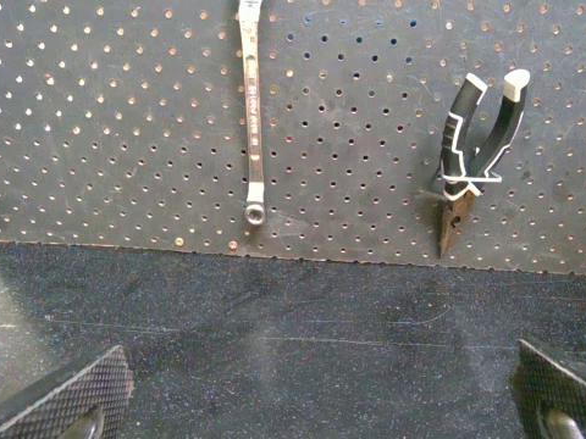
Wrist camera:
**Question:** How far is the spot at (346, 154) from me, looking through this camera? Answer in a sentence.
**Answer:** Along the camera's viewing axis, the spot at (346, 154) is 33.1 cm out.

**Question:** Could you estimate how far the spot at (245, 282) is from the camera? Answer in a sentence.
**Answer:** The distance from the camera to the spot at (245, 282) is 35.3 cm.

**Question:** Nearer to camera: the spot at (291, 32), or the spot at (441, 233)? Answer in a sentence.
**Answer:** Comparing the spot at (291, 32) with the spot at (441, 233), the nearer to the camera is the spot at (291, 32).

